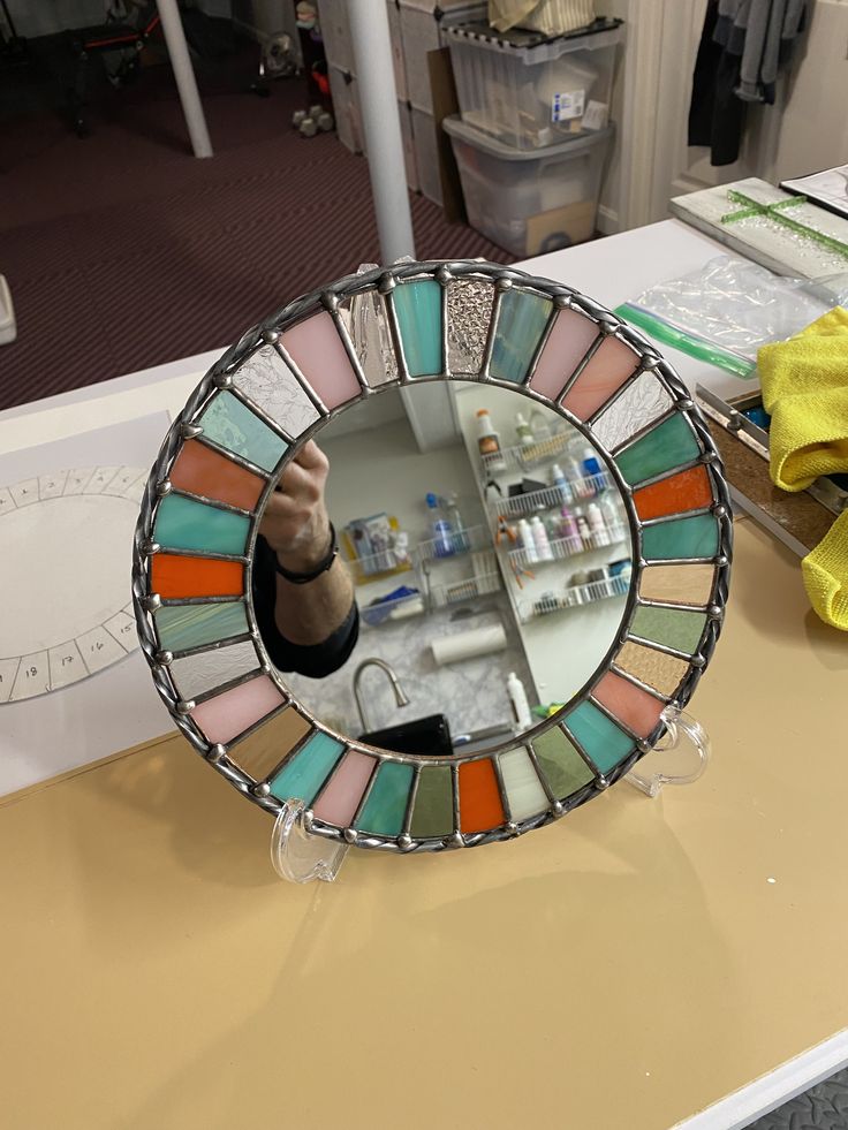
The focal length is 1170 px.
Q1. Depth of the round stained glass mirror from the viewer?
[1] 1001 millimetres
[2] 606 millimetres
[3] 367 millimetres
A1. [2]

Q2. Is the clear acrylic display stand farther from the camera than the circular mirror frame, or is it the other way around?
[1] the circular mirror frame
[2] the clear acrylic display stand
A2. [2]

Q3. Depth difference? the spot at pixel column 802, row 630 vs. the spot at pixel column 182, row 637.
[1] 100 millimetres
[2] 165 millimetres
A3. [2]

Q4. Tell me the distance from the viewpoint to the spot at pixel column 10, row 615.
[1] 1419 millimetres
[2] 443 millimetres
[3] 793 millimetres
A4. [3]

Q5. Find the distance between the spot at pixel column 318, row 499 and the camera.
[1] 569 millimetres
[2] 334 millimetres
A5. [1]

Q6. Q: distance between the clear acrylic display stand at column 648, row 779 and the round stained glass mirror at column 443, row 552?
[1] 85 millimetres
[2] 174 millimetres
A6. [2]

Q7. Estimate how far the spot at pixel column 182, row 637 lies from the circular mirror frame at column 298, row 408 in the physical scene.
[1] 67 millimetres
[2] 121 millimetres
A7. [2]

